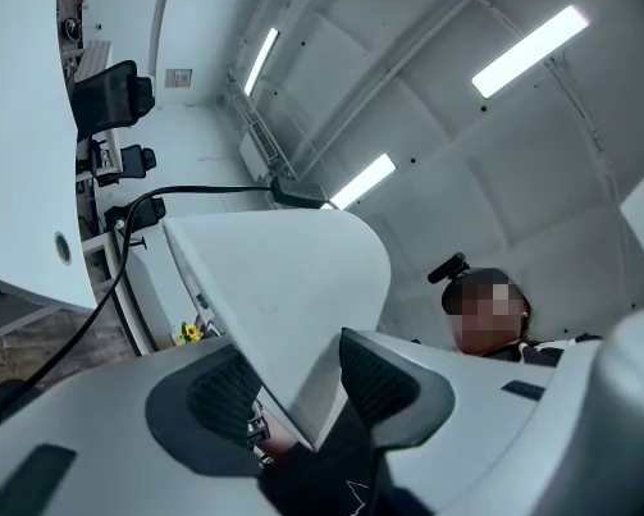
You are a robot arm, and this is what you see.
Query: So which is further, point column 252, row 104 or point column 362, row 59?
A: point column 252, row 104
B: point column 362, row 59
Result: A
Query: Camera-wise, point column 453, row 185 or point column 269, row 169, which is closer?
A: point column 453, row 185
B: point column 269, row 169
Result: A
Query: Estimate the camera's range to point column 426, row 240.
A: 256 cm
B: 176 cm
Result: A
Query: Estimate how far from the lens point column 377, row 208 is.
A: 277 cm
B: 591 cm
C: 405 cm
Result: A
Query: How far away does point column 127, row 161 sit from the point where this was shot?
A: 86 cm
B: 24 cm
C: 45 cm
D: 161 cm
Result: D
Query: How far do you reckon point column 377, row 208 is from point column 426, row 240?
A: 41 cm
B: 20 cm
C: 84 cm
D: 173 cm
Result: C
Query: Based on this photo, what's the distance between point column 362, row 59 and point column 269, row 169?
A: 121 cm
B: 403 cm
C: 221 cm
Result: C
